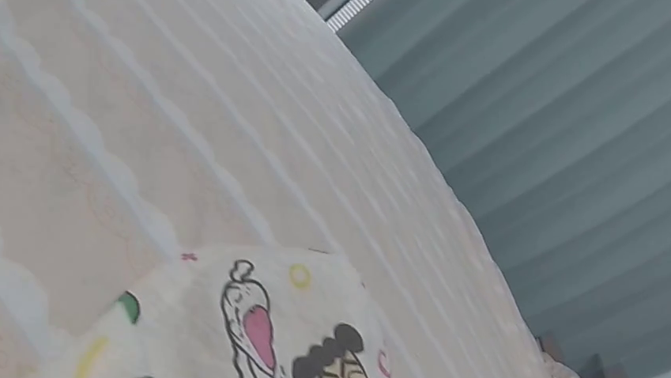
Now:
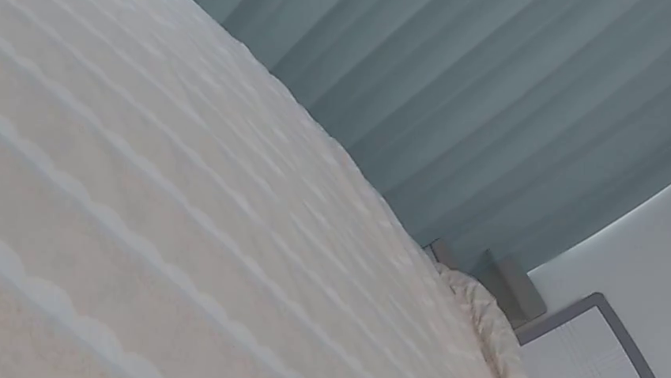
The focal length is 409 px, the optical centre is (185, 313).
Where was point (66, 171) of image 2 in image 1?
[250, 122]
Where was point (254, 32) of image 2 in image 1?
[401, 94]
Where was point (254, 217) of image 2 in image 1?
[383, 218]
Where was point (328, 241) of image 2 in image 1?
[443, 269]
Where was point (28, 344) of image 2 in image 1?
[213, 201]
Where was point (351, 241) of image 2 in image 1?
[463, 282]
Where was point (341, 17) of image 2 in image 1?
[486, 91]
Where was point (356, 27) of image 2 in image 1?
[499, 103]
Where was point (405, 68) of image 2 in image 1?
[540, 150]
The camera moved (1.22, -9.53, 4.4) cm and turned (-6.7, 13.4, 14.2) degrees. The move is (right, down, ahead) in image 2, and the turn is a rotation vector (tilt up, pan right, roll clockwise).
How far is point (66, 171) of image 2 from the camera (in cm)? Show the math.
Same point in image 1: (250, 122)
Lens distortion: too large to triangulate
Depth ~ 23.3 cm
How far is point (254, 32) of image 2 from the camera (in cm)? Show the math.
Same point in image 1: (401, 94)
Lens distortion: too large to triangulate
Depth ~ 108.7 cm
